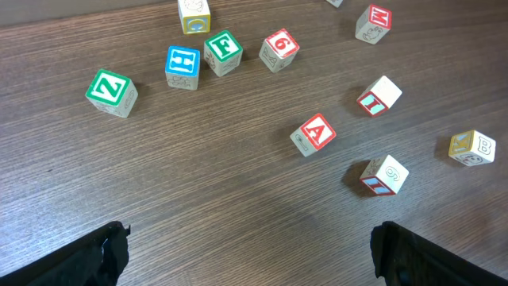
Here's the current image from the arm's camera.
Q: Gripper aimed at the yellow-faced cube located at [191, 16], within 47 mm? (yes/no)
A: No
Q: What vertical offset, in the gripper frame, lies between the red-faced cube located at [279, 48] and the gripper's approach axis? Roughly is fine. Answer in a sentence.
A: Move 43 mm up.
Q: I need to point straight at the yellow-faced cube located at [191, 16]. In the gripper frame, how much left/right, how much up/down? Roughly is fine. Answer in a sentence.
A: It's 65 mm left and 73 mm up.
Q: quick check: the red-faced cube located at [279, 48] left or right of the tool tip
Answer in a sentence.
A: That's right.
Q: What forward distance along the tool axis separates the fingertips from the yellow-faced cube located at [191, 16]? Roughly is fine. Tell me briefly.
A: 224 mm forward.
